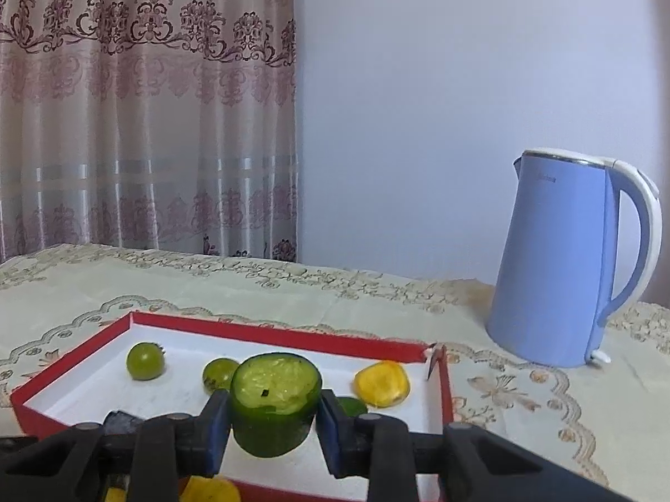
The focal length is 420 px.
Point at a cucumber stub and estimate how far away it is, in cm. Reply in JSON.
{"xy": [274, 390], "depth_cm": 13.0}
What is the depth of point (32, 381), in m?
0.293
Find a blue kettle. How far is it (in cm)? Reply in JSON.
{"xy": [551, 302], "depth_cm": 36.9}
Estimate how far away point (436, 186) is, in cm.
114.6
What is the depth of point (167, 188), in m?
1.133
